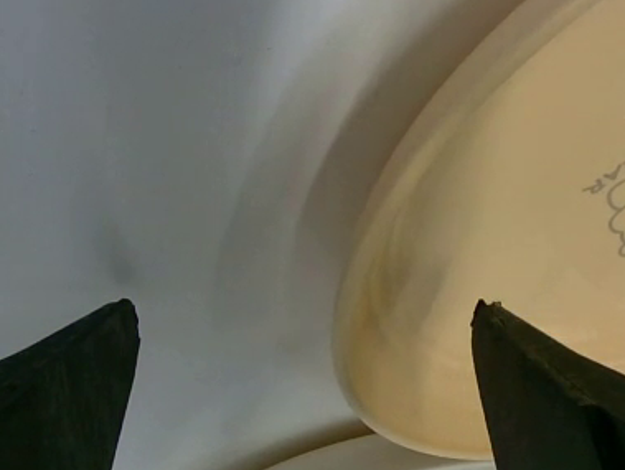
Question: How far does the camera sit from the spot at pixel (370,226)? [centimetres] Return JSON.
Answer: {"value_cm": 12.8}

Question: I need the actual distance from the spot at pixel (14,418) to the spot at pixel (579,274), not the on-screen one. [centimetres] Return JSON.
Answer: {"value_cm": 15.3}

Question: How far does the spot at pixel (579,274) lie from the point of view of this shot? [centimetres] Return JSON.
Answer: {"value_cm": 18.6}

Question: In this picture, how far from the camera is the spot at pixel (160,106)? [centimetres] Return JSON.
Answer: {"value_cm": 12.1}

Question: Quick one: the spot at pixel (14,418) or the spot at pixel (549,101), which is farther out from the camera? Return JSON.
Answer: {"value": "spot at pixel (549,101)"}

